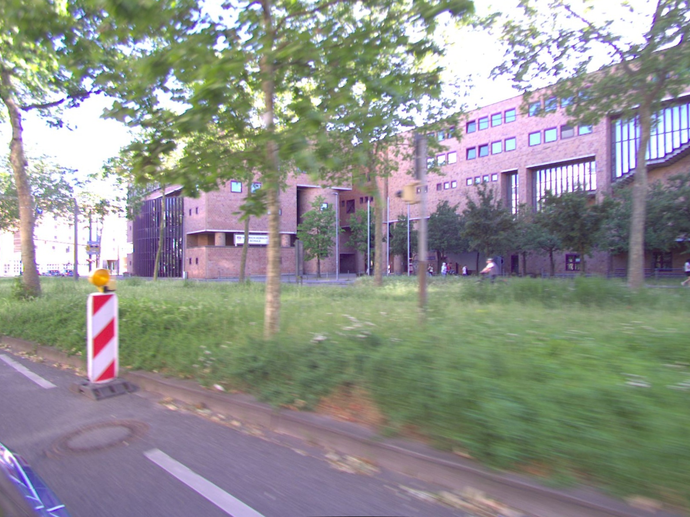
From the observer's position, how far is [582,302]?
12201mm

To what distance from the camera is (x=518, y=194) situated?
4890 cm

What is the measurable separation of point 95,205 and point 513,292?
3923 cm

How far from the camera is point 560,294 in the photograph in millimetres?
12817

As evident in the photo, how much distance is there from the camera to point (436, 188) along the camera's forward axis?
2295 inches

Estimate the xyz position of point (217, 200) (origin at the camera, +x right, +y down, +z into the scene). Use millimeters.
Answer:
(-16580, -7303, 56880)

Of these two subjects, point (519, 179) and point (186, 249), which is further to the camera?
point (186, 249)

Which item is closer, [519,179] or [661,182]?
[661,182]

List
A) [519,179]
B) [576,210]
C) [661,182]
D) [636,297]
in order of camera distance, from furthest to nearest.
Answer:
[519,179]
[661,182]
[576,210]
[636,297]

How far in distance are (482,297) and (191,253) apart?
52.2 metres

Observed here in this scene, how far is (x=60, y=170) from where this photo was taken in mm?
49690

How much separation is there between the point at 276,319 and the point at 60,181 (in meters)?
53.3

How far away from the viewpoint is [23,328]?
338 inches

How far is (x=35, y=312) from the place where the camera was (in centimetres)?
913

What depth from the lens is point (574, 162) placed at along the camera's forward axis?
1780 inches

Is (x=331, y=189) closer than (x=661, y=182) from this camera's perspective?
No

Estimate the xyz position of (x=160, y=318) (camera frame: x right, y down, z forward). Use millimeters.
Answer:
(-3127, 986, 7455)

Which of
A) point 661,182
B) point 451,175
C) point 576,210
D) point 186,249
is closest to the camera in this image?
point 576,210

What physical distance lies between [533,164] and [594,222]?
25926 millimetres

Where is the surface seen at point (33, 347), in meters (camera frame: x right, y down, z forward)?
(-5.29, 1.46, 7.56)

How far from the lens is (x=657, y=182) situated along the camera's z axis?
41393 mm

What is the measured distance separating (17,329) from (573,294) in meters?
13.8

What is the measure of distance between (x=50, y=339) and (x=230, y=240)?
58.1 meters
